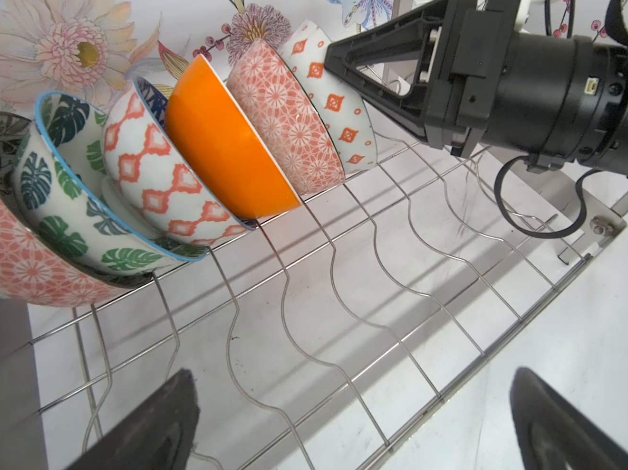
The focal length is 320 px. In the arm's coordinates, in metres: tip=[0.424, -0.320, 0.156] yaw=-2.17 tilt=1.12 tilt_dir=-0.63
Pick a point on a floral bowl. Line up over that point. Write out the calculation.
Floral bowl: at (60, 167)
Going straight down, the gripper lands at: (340, 433)
Offset right in the image ≈ -0.133 m
Offset up in the image ≈ 0.087 m
Image right, in the arm's axes = (cos(yaw), sin(yaw)) = (cos(-2.17), sin(-2.17)) = (-0.564, -0.826)
Image up, in the arm's axes = (-sin(yaw), cos(yaw)) = (0.826, -0.564)
Move = offset right × image right + offset up × image up = -0.133 × (-0.564, -0.826) + 0.087 × (0.826, -0.564) = (0.147, 0.061) m
Goal = tip + move = (0.424, -0.320) + (0.147, 0.061) = (0.571, -0.259) m
Distance to move = √(0.147² + 0.061²) = 0.159 m
Lined up before the move (within 0.02 m)? 0.159 ≥ 0.02, so no
